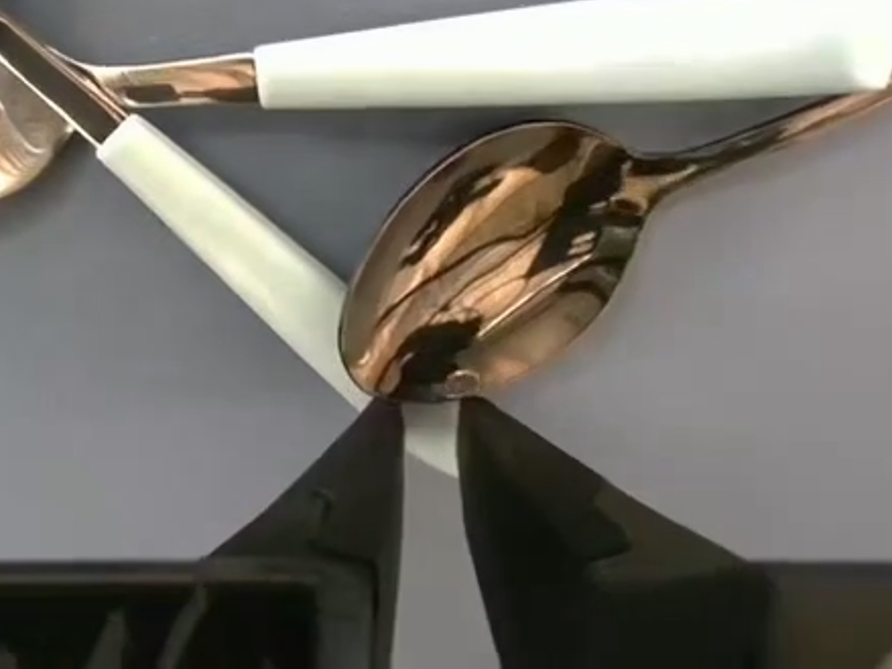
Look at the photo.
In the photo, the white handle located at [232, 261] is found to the left of the gripper.
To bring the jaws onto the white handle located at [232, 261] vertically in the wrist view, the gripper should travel 2.7 centimetres up.
